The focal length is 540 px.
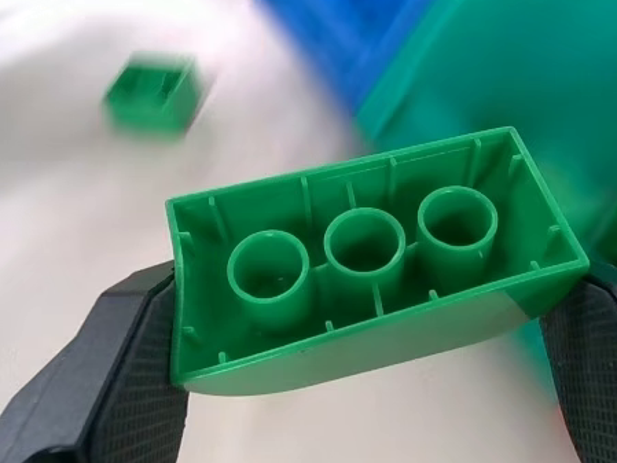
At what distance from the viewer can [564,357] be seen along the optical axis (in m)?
0.085

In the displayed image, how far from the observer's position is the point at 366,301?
0.085 metres

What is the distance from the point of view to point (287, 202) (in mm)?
90

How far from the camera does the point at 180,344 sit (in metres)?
0.079

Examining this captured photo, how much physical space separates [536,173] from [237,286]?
0.050m

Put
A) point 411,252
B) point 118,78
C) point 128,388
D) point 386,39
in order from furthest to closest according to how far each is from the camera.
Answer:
point 118,78 → point 386,39 → point 411,252 → point 128,388

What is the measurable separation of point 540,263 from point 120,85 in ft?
0.720

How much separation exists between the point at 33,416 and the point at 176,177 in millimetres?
190

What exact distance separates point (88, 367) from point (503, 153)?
0.235 feet

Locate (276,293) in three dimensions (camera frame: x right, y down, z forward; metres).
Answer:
(-0.005, 0.011, 0.095)

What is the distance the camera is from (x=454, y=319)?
83mm

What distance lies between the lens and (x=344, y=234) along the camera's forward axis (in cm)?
8.8

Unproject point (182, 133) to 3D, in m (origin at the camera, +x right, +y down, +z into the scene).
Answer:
(-0.059, -0.046, 0.257)

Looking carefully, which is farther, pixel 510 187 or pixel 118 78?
pixel 118 78

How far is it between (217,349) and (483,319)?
0.042 m

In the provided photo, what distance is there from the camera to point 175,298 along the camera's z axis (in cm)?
8.2

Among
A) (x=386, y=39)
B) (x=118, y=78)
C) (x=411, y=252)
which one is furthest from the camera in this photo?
(x=118, y=78)

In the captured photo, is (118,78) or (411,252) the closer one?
(411,252)

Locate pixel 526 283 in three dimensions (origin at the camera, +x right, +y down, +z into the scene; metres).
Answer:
(0.031, 0.008, 0.077)

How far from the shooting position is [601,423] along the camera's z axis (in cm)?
7.3

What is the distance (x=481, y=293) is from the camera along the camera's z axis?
7.6cm

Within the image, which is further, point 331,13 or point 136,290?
point 331,13
